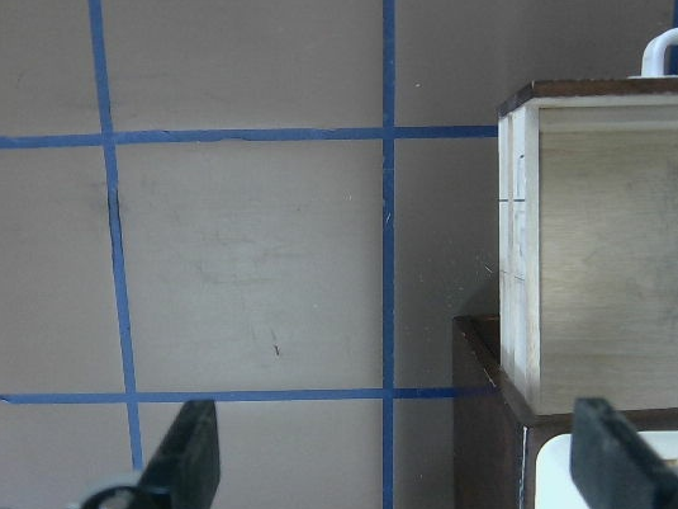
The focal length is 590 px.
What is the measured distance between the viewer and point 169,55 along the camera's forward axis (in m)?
0.49

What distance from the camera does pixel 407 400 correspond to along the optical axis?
0.54 meters

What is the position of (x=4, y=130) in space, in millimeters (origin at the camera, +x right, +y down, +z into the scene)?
(-282, -105, 505)

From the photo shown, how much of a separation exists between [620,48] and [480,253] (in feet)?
0.67

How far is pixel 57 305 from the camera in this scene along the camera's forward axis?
0.53 metres

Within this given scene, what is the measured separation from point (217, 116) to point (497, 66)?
0.777 ft

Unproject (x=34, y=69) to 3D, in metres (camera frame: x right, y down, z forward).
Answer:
(-0.252, -0.153, 0.496)

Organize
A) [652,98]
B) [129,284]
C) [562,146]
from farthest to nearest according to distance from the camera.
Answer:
[129,284]
[562,146]
[652,98]

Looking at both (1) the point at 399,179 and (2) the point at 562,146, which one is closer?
(2) the point at 562,146

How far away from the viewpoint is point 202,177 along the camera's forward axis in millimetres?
510

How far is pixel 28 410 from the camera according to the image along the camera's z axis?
21.66 inches

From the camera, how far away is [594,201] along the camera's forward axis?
1.282ft

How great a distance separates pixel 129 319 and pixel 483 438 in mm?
320

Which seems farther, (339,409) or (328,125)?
(339,409)

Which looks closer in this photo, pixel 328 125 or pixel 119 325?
pixel 328 125

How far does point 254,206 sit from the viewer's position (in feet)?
1.69

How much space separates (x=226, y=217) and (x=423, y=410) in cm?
25.0

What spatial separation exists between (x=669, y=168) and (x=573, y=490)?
218mm

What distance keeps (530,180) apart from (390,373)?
0.25 m

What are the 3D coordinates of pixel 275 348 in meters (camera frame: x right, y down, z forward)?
(-0.057, 0.085, 0.536)

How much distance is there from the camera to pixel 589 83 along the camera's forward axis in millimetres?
325

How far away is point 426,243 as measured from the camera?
1.694 ft

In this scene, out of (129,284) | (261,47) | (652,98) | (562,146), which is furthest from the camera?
(129,284)
